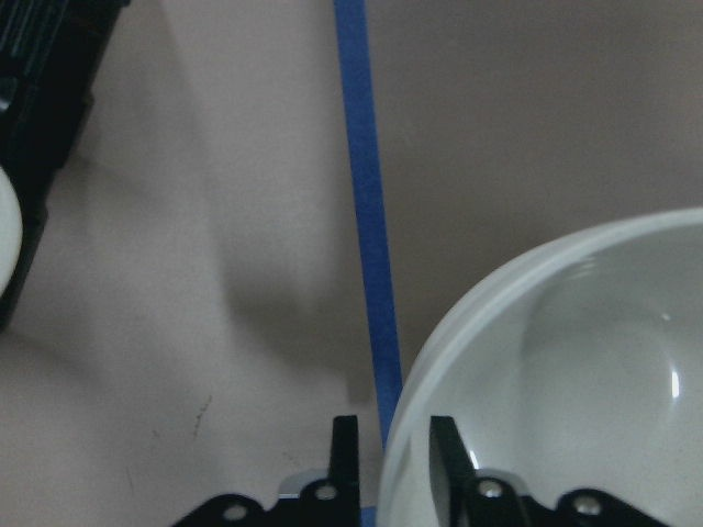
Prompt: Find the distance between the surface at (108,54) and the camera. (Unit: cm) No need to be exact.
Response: 16

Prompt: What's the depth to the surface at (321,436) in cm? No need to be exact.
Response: 19

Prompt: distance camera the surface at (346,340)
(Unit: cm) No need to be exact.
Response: 19

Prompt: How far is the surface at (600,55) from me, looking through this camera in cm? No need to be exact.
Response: 17

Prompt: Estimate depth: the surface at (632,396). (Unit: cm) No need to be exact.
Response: 19

